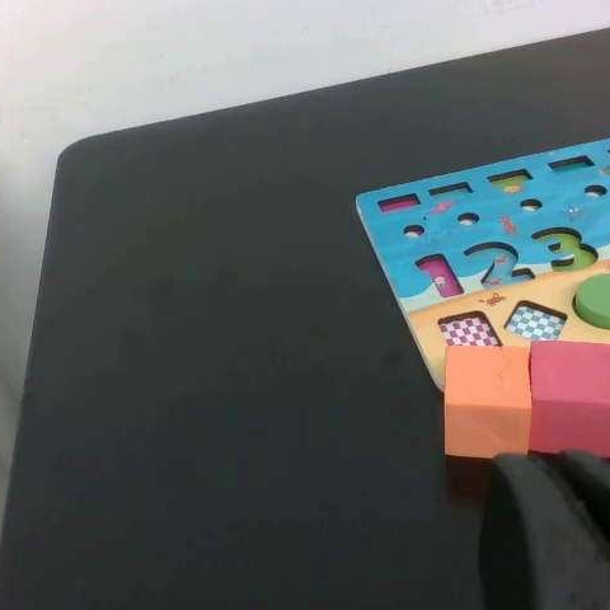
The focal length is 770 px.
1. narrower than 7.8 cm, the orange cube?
yes
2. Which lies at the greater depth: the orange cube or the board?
the board
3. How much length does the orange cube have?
4.6 cm
